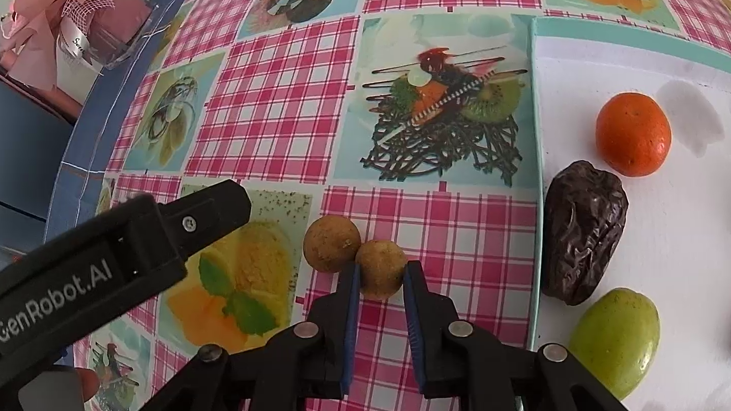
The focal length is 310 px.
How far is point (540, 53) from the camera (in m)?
0.14
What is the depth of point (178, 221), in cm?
7.9
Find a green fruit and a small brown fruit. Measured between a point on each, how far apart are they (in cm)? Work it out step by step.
Green fruit: pixel (617, 335), depth ≈ 7.4 cm
Small brown fruit: pixel (382, 262), depth ≈ 11.9 cm
Difference across the image ≈ 8.2 cm
Depth difference = 11.9 - 7.4 = 4.5 cm
Straight-line distance = sqrt(difference across the image^2 + depth difference^2) = sqrt(8.2^2 + 4.5^2) = 9.4 cm
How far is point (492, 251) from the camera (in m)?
0.13
